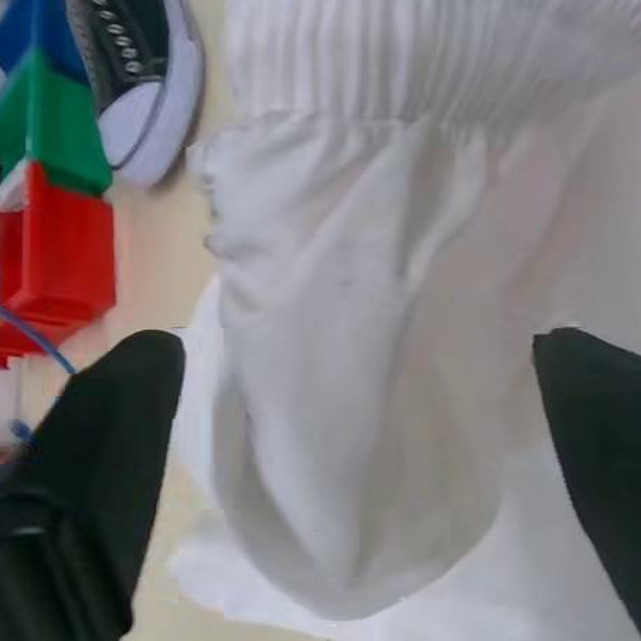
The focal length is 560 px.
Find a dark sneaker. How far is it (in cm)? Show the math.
Pixel: (130, 16)
Edges: (91, 79), (201, 52)
Span in pixels = √((201 − 91)² + (79 − 52)²) = 113 px
Actual span ≈ 8.6 cm
Distance = focal length × actual span ÷ span in pixels = 560 × 8.6 ÷ 113 = 42.6 cm
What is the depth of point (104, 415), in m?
0.070
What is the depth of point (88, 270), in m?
0.452
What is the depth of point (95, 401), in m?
0.072
